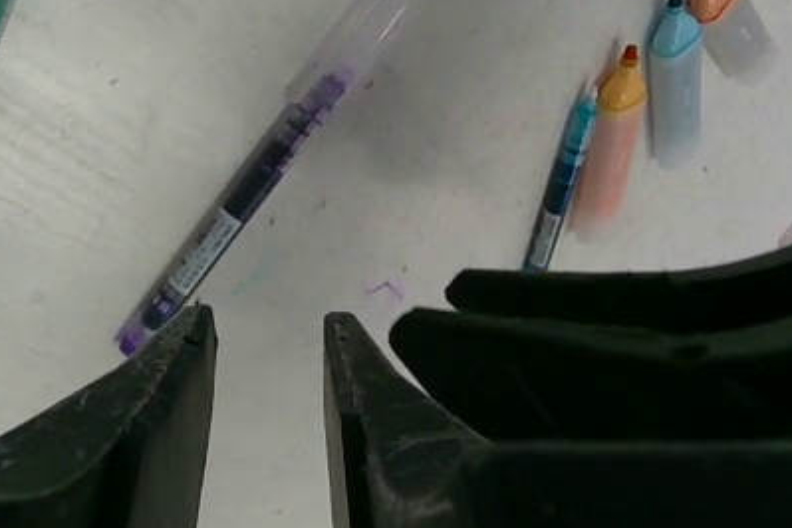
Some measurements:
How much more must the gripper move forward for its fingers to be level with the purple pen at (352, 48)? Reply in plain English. Moving straight along its axis, the tool tip reaches the level of the purple pen at (352, 48) after 11.9 centimetres.
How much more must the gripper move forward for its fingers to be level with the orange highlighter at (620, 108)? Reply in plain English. Moving straight along its axis, the tool tip reaches the level of the orange highlighter at (620, 108) after 16.7 centimetres.
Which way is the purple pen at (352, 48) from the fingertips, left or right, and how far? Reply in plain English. The left/right gap between the gripper fingers and the purple pen at (352, 48) measures 2.2 centimetres right.
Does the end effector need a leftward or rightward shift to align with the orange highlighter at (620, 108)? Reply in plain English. The orange highlighter at (620, 108) lies to the gripper's right.
